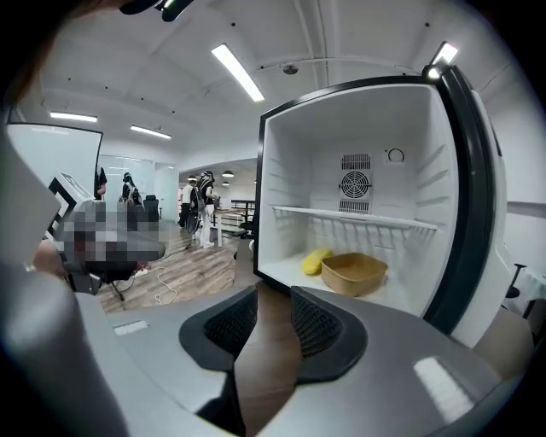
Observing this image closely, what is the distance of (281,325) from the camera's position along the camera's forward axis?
21.6cm

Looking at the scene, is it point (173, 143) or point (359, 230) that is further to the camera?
point (173, 143)

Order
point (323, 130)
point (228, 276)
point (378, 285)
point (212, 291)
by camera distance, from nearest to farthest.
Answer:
point (378, 285) → point (323, 130) → point (212, 291) → point (228, 276)

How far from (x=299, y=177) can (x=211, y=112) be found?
4139mm

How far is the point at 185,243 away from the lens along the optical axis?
258.5 cm

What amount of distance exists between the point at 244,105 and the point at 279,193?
12.457 feet

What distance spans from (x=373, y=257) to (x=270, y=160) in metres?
0.410

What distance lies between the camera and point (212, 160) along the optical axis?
341.0cm

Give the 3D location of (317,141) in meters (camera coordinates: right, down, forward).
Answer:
(0.143, -0.250, 0.364)

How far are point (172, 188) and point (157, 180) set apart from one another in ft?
2.023

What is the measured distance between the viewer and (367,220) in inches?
13.35

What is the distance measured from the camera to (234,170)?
4.263 metres

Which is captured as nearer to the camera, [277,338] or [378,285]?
[277,338]

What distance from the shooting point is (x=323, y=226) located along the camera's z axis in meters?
0.431

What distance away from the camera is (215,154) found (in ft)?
11.008

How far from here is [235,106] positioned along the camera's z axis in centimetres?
270.2

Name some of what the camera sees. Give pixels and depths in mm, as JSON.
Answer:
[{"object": "container", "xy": [353, 271], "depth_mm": 317}]

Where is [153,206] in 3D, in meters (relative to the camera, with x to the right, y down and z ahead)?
(-3.675, -0.402, 3.091)
